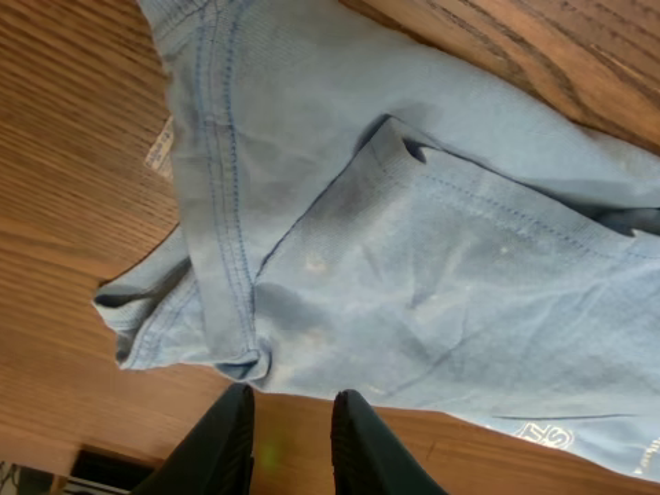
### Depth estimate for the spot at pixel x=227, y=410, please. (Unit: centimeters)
That's 7.7 cm.

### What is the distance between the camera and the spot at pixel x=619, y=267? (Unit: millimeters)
Roughly 185 mm.

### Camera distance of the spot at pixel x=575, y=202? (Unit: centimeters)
The spot at pixel x=575, y=202 sits about 17.3 cm away.

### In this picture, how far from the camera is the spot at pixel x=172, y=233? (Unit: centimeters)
I'd say 18.6 cm.

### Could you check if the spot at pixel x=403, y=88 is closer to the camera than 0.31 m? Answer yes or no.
Yes

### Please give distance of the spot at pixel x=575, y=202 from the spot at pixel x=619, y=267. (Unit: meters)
About 0.036 m.

